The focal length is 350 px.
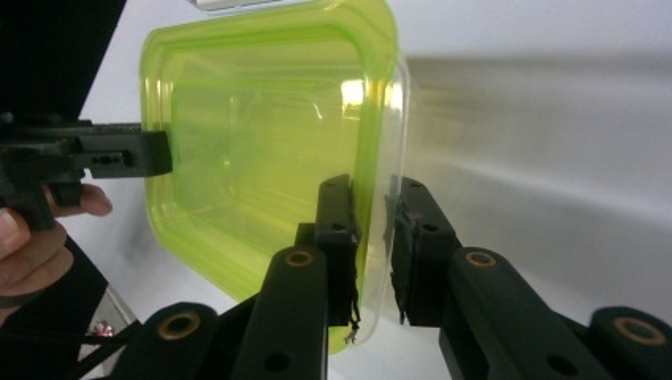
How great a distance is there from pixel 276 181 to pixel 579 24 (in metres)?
0.139

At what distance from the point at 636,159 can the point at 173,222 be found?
0.650 feet

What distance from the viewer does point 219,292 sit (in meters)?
0.212

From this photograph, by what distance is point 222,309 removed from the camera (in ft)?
0.674

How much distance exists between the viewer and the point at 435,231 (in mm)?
73

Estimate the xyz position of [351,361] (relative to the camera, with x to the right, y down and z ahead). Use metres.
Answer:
(0.007, 0.076, 0.151)

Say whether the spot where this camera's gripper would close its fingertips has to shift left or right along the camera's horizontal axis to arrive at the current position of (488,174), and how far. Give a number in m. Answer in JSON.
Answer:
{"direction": "right", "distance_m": 0.052}

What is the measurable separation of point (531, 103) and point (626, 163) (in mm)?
38

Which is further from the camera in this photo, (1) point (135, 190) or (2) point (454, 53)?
(1) point (135, 190)

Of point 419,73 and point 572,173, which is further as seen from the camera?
point 419,73

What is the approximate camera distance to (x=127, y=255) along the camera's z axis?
0.290 metres

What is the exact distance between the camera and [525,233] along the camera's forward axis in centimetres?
12.3

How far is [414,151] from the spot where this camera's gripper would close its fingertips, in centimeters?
5.7

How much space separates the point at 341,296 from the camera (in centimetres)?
7.5

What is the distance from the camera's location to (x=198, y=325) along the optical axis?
57mm

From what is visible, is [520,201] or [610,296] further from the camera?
[520,201]

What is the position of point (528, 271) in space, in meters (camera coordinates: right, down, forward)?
(0.068, 0.029, 0.120)

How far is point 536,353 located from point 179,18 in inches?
15.57

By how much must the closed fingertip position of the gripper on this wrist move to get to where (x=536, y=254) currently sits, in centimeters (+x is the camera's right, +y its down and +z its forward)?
(6.1, 1.6, 0.7)

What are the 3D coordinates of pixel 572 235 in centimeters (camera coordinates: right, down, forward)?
(8.0, 1.5, 11.5)

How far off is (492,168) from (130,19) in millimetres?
476

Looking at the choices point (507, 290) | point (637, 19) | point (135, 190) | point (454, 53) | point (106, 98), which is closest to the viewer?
point (507, 290)

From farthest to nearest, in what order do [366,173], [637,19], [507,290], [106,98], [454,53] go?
[106,98], [454,53], [637,19], [366,173], [507,290]

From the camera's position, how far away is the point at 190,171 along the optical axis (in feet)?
0.606

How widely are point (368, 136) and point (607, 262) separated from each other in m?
0.089

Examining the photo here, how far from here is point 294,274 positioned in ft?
0.210

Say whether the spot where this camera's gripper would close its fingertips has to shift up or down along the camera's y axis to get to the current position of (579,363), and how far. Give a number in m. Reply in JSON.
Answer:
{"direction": "down", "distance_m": 0.016}
